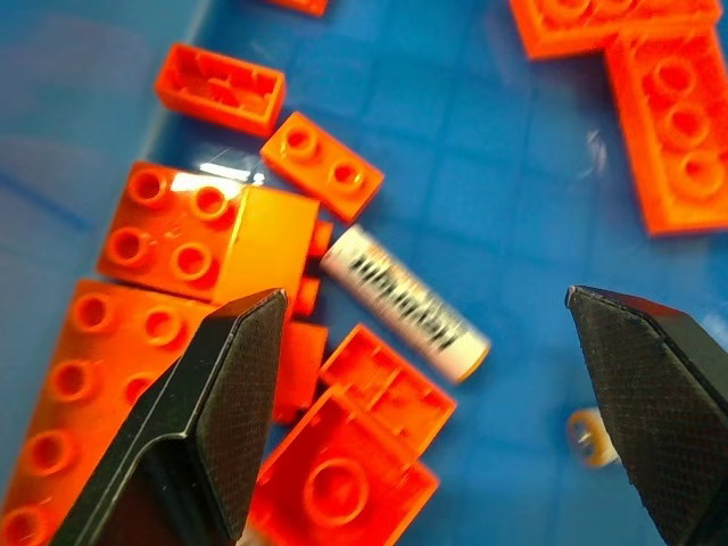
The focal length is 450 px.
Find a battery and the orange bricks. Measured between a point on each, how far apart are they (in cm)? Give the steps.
Battery: pixel (404, 302), depth ≈ 11.7 cm
Orange bricks: pixel (215, 222), depth ≈ 11.2 cm
Offset across the image ≈ 5.2 cm
Depth offset = 11.7 − 11.2 = 0.5 cm
Straight-line distance = √(offset across the image² + depth offset²) = √(5.2² + 0.5²) = 5.2 cm
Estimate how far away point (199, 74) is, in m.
0.12
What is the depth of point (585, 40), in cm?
13.5
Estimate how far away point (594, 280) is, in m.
0.13
